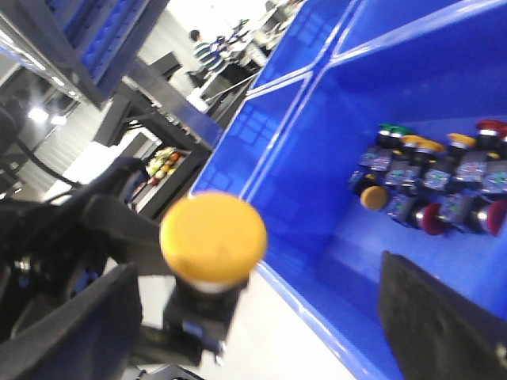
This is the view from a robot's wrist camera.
left-right and up-down from the gripper's centerline to the blue crate at column 430, row 75 (centimeters) = right by 21.7, then up by 2.5
axial distance tip to the blue crate at column 430, row 75 (centimeters) = 38.9
TCP to the yellow button at column 214, row 235 along tool axis (centimeters) = 3.6
